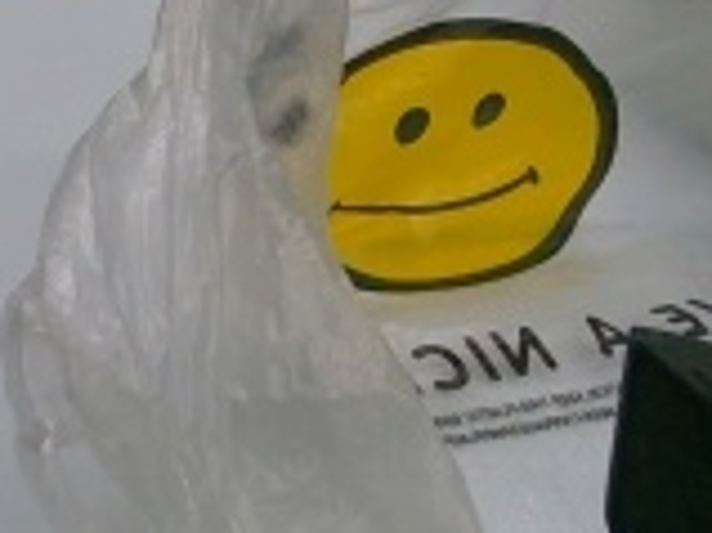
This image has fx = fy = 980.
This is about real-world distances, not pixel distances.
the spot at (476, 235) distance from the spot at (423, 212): 1.9 cm
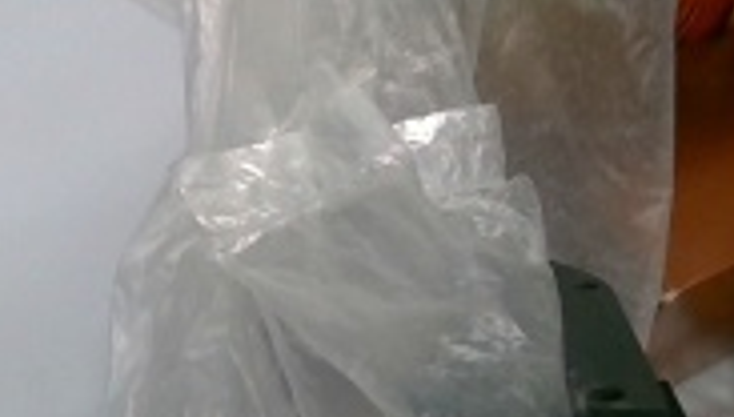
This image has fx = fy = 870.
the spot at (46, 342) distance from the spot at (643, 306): 11.6 cm
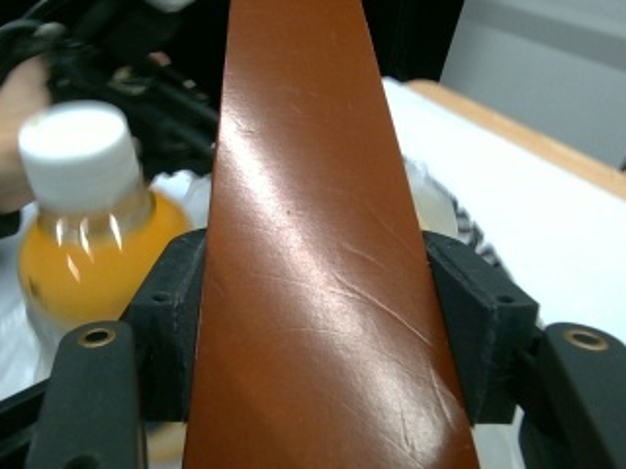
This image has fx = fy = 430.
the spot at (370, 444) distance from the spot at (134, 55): 22.4 cm
